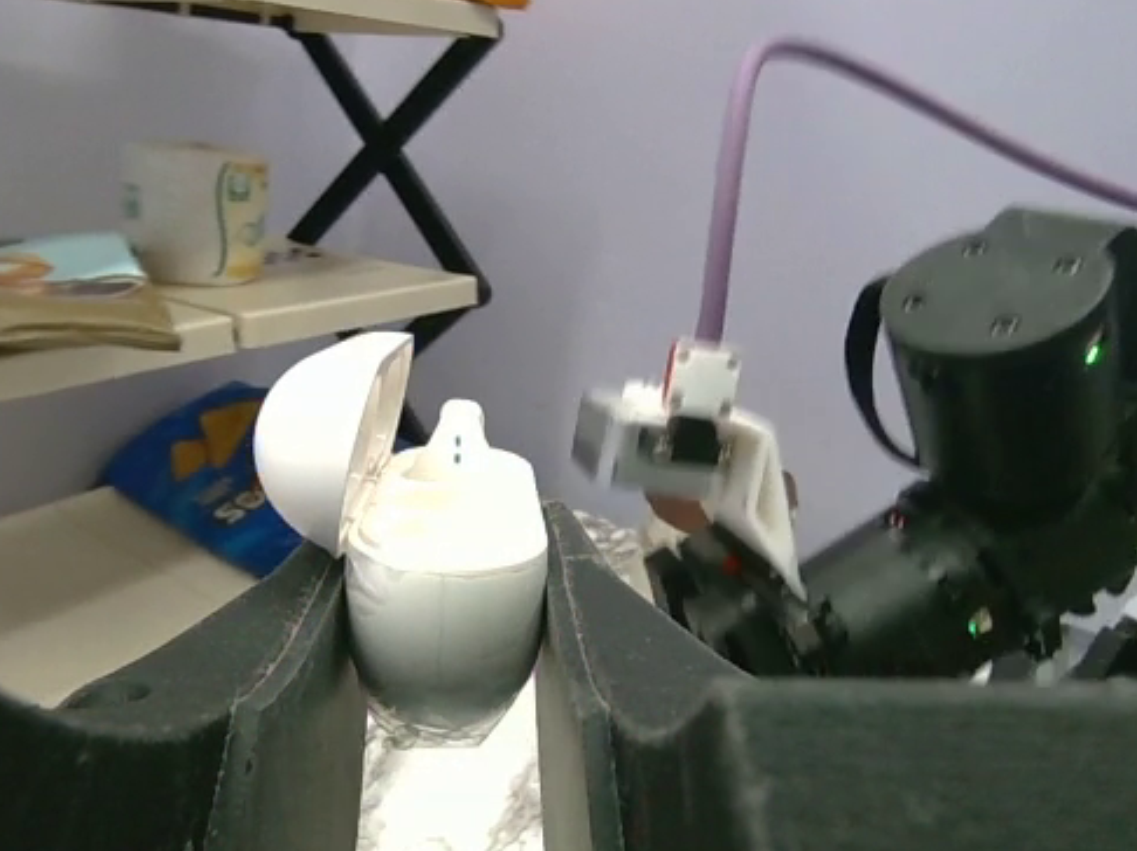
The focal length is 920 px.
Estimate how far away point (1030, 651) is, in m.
0.288
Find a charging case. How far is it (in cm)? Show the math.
Pixel: (433, 527)
Edges: (332, 347), (509, 704)
Size in pixels = sqrt((509 - 332)^2 + (704 - 347)^2) = 398 px
True size: about 4.7 cm
Depth = focal length * true size / size in pixels = 920 * 4.7 / 398 = 10.9 cm
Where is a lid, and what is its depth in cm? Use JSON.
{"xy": [331, 419], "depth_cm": 10.3}
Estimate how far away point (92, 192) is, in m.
0.751
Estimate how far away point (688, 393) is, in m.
0.261
